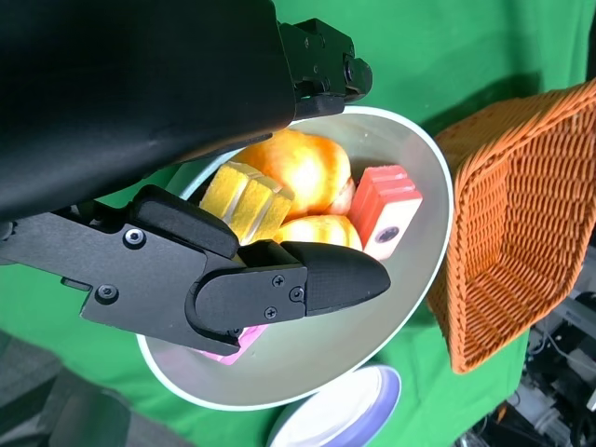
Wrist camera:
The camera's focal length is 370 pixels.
Distance from camera: which is greater, the surface at (483, 264) or the surface at (493, 191)? Tell me briefly. -> That would be the surface at (483, 264).
Depth of the surface at (414, 189) from the viewer? Tell me briefly. -> Approximately 0.235 metres.
Out of the surface at (510, 406) and the surface at (540, 372), which is closer in? Tell me briefly. -> The surface at (540, 372) is closer to the camera.
